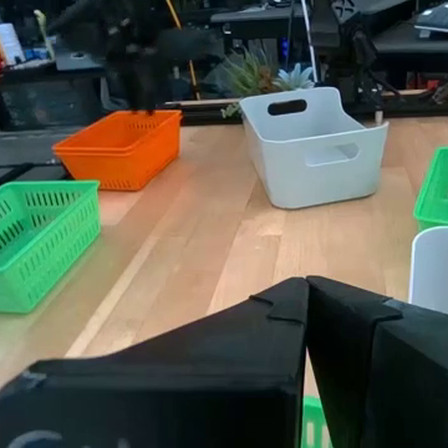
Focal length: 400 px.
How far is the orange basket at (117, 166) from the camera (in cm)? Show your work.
Actual span ≈ 17.4 cm
Edge pixels: (54, 150), (178, 150)
Apparent span = 178 − 54 = 124 px
Distance = focal length × actual span ÷ apparent span = 400 × 17.4 ÷ 124 = 56.1 cm
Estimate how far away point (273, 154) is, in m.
0.419
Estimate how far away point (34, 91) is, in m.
3.171
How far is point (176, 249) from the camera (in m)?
0.409
